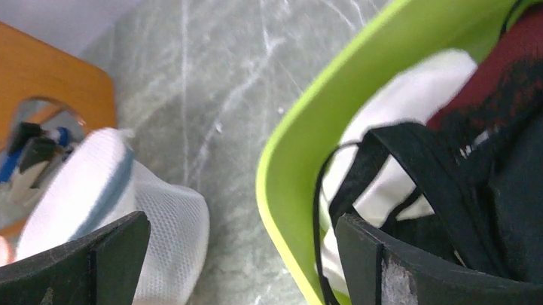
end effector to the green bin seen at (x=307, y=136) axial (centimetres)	10
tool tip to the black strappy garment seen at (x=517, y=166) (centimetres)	13
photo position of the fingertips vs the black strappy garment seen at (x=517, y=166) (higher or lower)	lower
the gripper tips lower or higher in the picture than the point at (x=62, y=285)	higher
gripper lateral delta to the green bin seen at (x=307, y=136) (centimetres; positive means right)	+4
